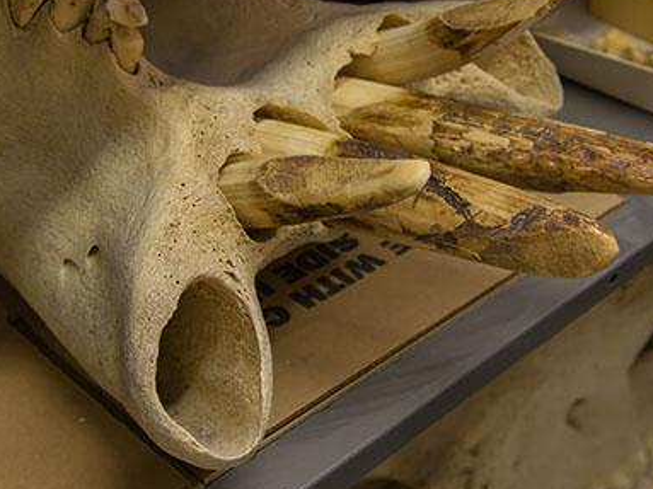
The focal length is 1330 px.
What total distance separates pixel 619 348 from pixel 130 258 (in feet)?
2.35

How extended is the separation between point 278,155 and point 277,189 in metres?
0.05

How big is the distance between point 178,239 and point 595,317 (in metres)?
0.66

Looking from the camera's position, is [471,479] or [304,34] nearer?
[304,34]

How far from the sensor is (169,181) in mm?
775

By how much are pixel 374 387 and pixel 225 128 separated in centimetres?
20

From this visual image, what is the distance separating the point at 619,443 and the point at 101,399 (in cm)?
68

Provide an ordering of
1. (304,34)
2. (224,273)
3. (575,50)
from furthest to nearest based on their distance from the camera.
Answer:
(575,50), (304,34), (224,273)

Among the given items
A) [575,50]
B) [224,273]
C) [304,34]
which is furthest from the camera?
[575,50]

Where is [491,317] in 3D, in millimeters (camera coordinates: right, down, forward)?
(117, 52, 937)

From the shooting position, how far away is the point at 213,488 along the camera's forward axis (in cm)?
82

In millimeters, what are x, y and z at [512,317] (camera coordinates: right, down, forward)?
(132, 52, 936)

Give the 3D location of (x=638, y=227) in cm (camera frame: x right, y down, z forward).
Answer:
(24, -1, 101)

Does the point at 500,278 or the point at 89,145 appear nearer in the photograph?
the point at 89,145

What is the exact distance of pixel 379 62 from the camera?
90 cm

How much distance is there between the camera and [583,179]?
0.81 metres

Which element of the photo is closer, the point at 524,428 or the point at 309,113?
the point at 309,113

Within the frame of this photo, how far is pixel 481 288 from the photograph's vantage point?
3.15 ft

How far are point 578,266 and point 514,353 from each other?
7.2 inches

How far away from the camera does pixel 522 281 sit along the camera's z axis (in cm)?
97

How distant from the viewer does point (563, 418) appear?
1.29 m

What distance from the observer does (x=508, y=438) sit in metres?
1.23

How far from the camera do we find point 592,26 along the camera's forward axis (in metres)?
1.20
